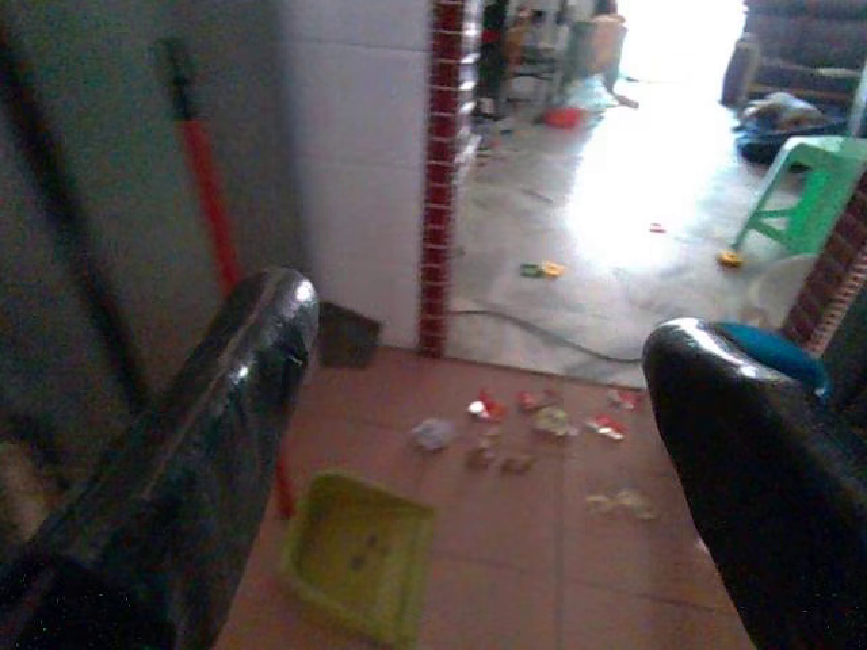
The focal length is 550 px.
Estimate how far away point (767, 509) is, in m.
0.067
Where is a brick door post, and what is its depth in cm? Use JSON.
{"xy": [447, 161], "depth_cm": 112.6}
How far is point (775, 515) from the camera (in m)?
0.066
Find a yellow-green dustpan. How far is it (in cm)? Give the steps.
Position in the image: (359, 557)
Edges: (288, 531), (424, 581)
Apparent size = √((424 − 288)² + (581 − 531)²) = 145 px
Physical size ≈ 23.7 cm
Depth = focal length × physical size / apparent size = 550 × 23.7 / 145 = 89.9 cm
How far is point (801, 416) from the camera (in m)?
0.068
